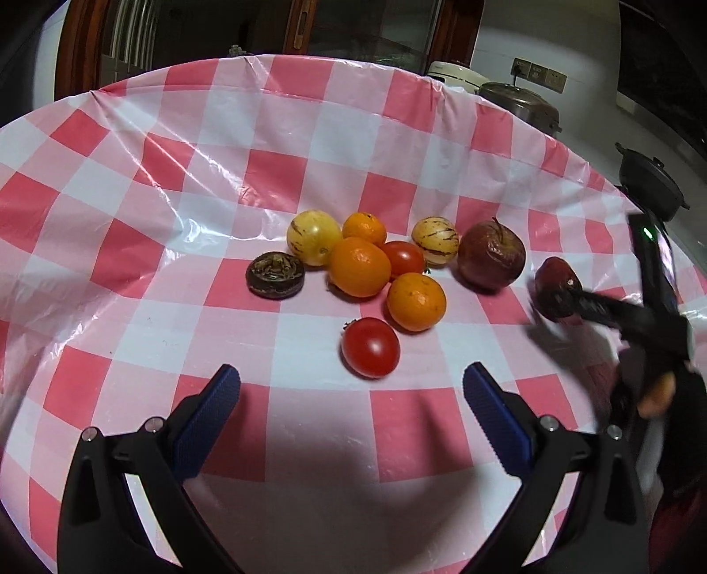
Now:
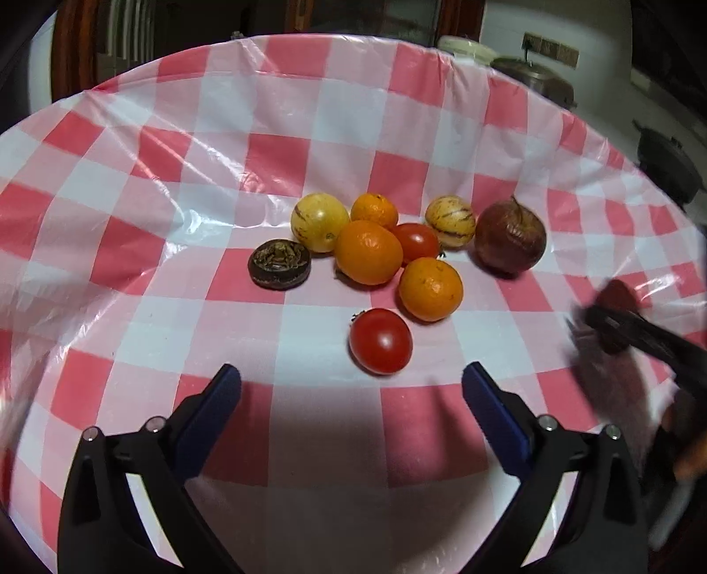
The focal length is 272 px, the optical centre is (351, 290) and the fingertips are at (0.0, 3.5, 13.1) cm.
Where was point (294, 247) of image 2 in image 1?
[290, 260]
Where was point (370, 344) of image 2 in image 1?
[361, 349]
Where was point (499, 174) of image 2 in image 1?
[483, 196]
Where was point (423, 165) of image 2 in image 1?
[411, 187]
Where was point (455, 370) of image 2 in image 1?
[440, 376]
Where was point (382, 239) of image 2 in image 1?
[372, 255]
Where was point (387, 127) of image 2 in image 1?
[379, 150]
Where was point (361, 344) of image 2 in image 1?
[353, 349]
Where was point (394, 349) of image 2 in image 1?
[384, 355]
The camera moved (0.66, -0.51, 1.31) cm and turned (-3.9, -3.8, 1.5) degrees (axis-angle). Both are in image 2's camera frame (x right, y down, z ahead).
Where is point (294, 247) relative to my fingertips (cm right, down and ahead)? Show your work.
Match in image 1: (290, 260)
Lens distortion: small
Without the rotation = (290, 260) rotated by (3.9, 3.8, -1.5) degrees = (307, 243)
Parallax in x = 307 - 294 = 13 px
Pixels from centre = 307 - 351 = -44 px
Depth = (focal length * move right - pixels from centre * move ahead) / parallax = (272 * 0.66 - (-44) * 1.31) / 13 = (179.52 - (-57.64)) / 13 = 237.16 / 13 = 18.2 cm
Right of the camera = (x - centre x) * depth / focal length = (294 - 351) * 18.2 / 272 = -3.8 cm
Down from the camera = (y - centre y) * depth / focal length = (247 - 290) * 18.2 / 272 = -2.9 cm
From the fingertips = (right, down, depth) - fingertips = (-3.8, -2.9, 18.2) - (0.0, 3.5, 13.1) = (-3.8, -6.4, 5.1) cm
Between the fingers? no
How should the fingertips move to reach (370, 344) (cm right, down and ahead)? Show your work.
Match in image 1: (361, 349)
Lens distortion: small
Without the rotation = (361, 349) rotated by (3.9, 3.8, -1.5) degrees = (380, 330)
Parallax in y = 330 - 344 = -14 px
Pixels from centre = 330 - 290 = 40 px
Depth = (focal length * move down - pixels from centre * move ahead) / parallax = (272 * (-0.51) - 40 * 1.31) / (-14) = (-138.72 - 52.4) / (-14) = -191.12 / (-14) = 13.7 cm
Right of the camera = (x - centre x) * depth / focal length = (370 - 351) * 13.7 / 272 = 1.0 cm
Down from the camera = (y - centre y) * depth / focal length = (344 - 290) * 13.7 / 272 = 2.7 cm
From the fingertips = (right, down, depth) - fingertips = (1.0, 2.7, 13.7) - (0.0, 3.5, 13.1) = (1.0, -0.8, 0.6) cm
Between the fingers? maybe
